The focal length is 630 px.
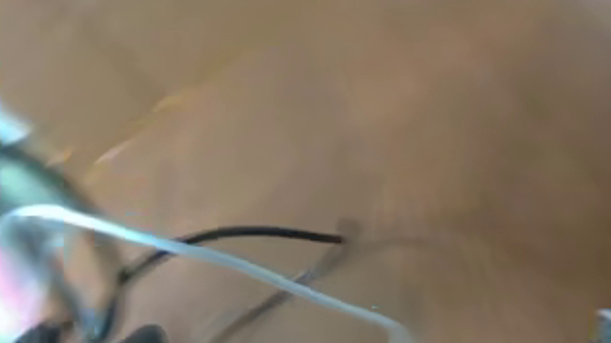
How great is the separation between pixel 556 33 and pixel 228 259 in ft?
1.16

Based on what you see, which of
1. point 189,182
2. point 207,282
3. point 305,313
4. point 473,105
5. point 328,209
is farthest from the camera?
point 189,182

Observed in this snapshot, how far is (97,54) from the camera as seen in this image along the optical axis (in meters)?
0.93

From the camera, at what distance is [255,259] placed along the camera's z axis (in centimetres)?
57.0

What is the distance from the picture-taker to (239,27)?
924 mm

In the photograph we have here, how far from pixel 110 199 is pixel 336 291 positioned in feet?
1.68

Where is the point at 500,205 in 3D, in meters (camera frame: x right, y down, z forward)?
(0.135, 0.023, 0.422)

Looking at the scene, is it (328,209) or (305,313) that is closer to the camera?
(305,313)

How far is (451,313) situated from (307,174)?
25.2 cm

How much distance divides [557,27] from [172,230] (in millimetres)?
452

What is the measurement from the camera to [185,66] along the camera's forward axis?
950 millimetres

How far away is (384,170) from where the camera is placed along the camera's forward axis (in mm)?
531

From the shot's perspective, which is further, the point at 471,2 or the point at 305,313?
the point at 471,2

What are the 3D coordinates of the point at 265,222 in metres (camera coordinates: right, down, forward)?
(-0.036, 0.048, 0.597)

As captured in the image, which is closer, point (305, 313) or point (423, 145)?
point (305, 313)

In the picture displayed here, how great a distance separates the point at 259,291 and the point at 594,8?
0.36 meters

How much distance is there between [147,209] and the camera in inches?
31.05

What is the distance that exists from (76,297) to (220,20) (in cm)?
42.5

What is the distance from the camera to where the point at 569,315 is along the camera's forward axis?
1.098 feet

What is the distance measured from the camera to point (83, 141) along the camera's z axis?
3.294 ft

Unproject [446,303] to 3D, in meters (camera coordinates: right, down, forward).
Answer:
(0.091, 0.085, 0.397)

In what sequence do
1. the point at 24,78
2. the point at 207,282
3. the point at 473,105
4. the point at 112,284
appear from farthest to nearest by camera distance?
1. the point at 24,78
2. the point at 112,284
3. the point at 207,282
4. the point at 473,105

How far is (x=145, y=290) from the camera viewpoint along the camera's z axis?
2.165ft
